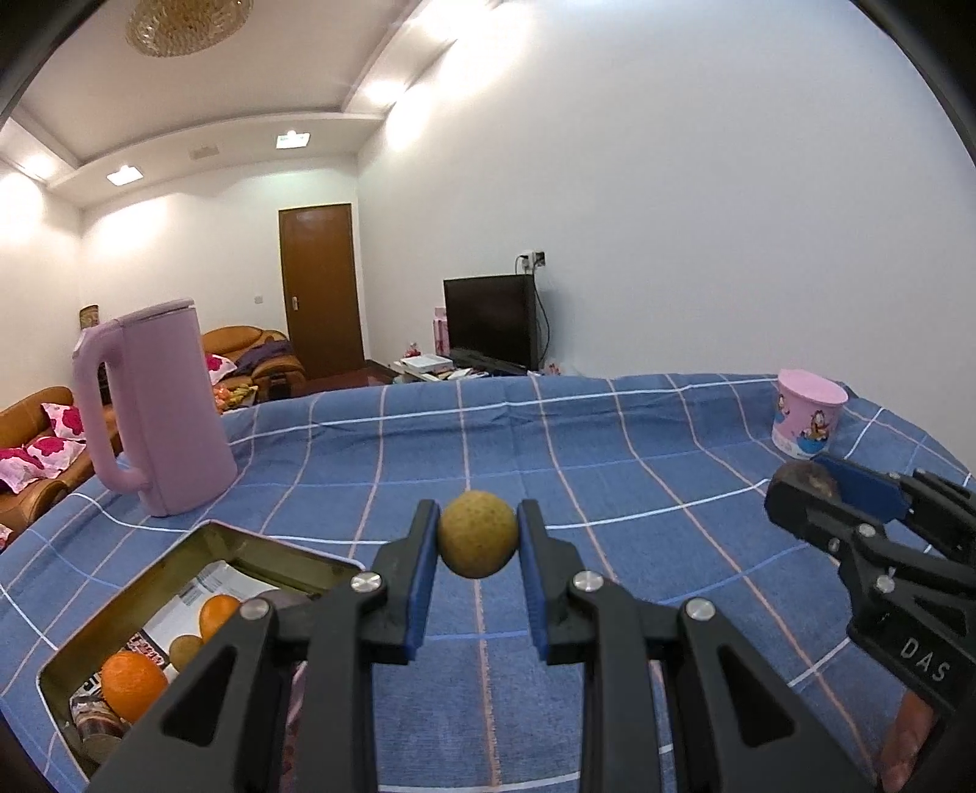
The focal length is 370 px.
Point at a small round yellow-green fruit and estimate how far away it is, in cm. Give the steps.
Location: (477, 541)
Edges: (477, 490), (477, 579)
Size in pixels = 579 - 490 = 89 px
Actual size: about 2.7 cm
Depth = focal length * actual size / size in pixels = 370 * 2.7 / 89 = 11.2 cm
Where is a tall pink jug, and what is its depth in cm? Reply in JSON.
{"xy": [160, 410], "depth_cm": 27.2}
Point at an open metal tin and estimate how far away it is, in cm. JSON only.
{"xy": [275, 546], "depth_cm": 19.6}
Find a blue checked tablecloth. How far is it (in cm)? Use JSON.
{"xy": [610, 446], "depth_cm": 38.4}
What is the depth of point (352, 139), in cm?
311.4
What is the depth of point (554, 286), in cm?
161.5
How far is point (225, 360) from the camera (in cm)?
280.0
